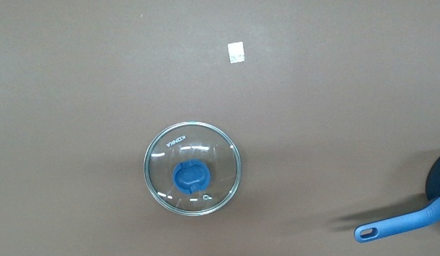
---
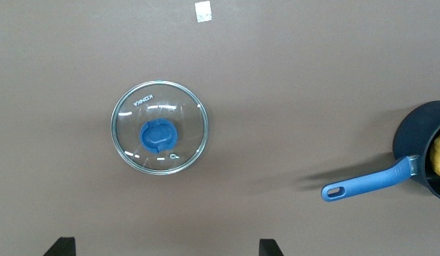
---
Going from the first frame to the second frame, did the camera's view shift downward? yes
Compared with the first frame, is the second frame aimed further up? no
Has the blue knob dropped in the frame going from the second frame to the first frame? yes
